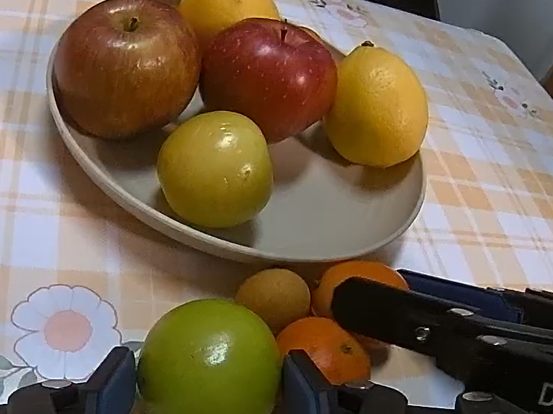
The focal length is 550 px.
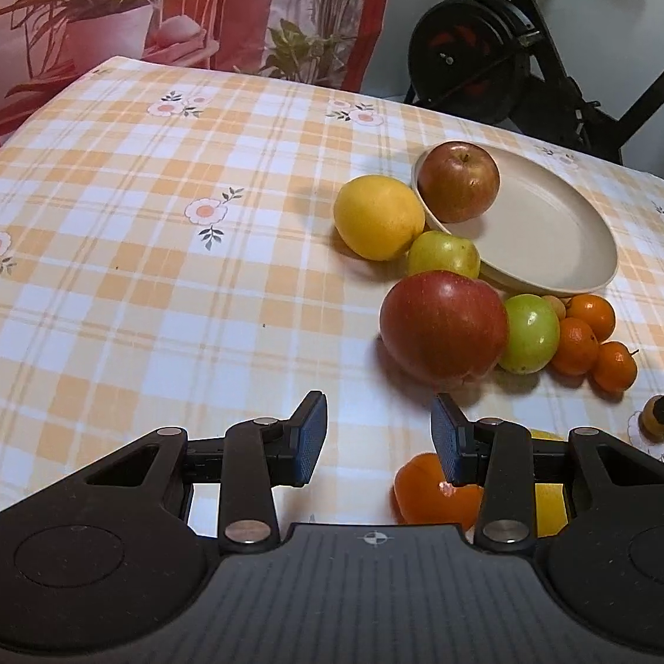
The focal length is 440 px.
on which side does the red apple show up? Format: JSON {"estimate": "right"}
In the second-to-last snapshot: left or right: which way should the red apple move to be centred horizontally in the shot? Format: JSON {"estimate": "right"}
